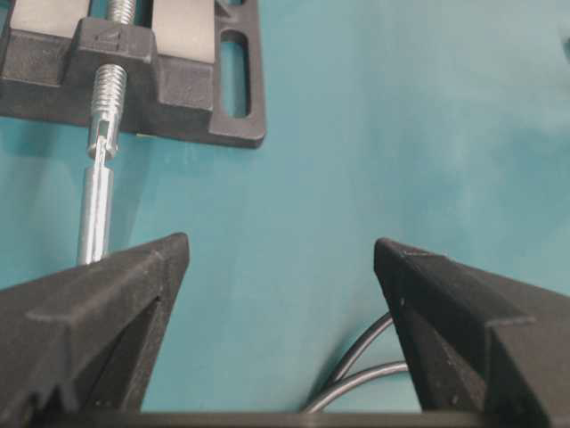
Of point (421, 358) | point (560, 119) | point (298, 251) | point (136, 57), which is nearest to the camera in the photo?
point (421, 358)

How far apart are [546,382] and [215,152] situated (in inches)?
9.12

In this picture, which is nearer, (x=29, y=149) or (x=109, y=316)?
(x=109, y=316)

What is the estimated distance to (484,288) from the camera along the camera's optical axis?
110mm

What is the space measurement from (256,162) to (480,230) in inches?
5.41

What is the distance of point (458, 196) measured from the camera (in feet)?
1.110

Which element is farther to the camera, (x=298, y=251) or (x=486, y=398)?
(x=298, y=251)

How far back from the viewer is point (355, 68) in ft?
1.213

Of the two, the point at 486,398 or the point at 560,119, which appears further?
the point at 560,119

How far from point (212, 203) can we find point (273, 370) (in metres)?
0.087

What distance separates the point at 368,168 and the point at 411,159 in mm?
33

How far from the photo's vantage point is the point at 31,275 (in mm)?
235

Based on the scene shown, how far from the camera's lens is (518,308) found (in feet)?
0.322

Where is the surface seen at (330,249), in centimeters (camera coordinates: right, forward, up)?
(2.9, 29.0, -2.0)

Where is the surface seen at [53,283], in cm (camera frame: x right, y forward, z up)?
(-4.3, 11.1, -1.4)

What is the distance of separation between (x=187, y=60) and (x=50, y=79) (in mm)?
68

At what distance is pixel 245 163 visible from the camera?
302 millimetres

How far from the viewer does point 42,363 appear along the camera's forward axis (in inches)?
3.52

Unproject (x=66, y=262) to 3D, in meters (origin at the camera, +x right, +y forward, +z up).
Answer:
(-0.089, 0.242, -0.022)

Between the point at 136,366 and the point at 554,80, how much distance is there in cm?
41.7

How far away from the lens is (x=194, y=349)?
0.795 ft

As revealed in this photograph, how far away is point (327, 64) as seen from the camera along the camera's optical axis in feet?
1.192

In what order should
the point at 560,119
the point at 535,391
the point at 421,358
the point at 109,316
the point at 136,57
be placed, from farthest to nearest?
1. the point at 560,119
2. the point at 136,57
3. the point at 421,358
4. the point at 109,316
5. the point at 535,391
